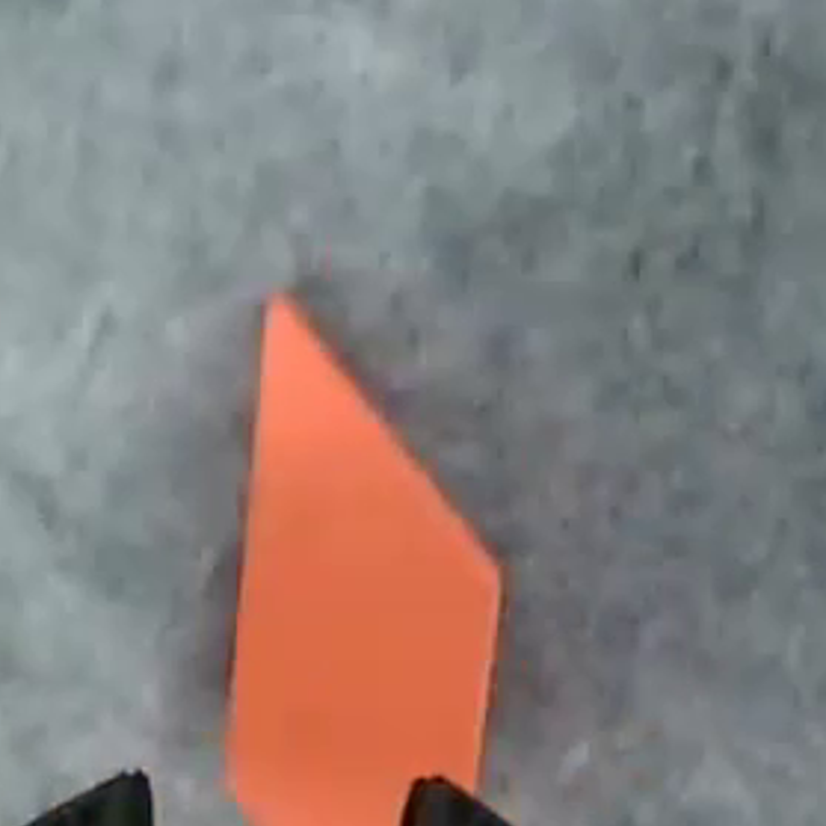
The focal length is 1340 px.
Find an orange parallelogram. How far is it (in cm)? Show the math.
Location: (362, 646)
Edges: (234, 621), (496, 646)
Size in pixels = sqrt((496 - 234)^2 + (646 - 621)^2) = 263 px
Real size: about 2.7 cm
Depth = focal length * real size / size in pixels = 1340 * 2.7 / 263 = 13.8 cm
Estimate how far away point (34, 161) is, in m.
0.130
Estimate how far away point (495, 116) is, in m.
0.129
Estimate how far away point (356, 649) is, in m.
0.136
